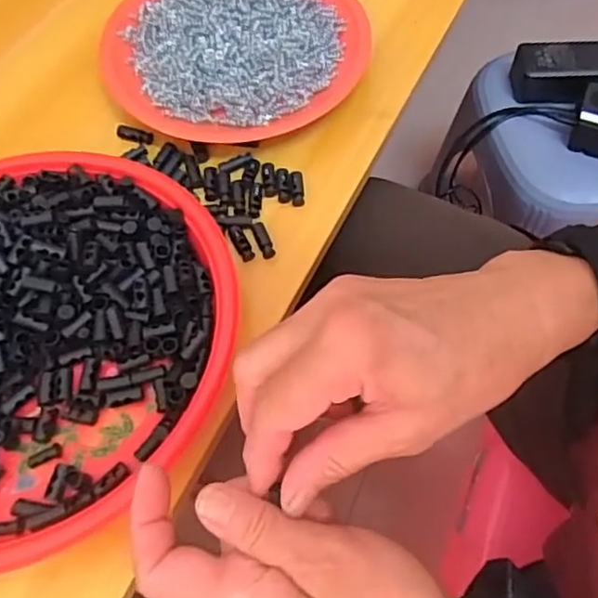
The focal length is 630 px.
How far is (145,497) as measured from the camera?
0.281 metres

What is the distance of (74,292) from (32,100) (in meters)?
0.187

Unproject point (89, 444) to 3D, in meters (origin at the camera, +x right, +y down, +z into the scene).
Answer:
(-0.109, 0.074, 0.370)

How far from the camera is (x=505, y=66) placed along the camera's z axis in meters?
0.719

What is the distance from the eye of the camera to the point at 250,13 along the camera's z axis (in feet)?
1.589

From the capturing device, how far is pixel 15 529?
13.93 inches

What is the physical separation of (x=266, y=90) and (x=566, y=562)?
38.5 cm

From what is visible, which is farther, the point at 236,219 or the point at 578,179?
the point at 578,179

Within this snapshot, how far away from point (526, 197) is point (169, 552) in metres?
0.545

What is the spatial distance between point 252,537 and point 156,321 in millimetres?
156

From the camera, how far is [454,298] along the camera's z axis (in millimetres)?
250

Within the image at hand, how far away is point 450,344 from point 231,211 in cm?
22.8

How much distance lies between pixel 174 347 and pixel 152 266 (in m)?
0.054

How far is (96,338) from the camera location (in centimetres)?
37.9

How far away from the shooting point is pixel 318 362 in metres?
0.231

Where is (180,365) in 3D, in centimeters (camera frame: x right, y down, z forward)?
(-6.2, 3.3, 37.0)

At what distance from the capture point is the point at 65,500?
0.354 metres

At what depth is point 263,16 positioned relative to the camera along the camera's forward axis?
1.584ft

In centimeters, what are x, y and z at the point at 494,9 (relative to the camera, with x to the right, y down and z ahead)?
(43.7, -64.8, 129.0)

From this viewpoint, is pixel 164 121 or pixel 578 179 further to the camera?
pixel 578 179
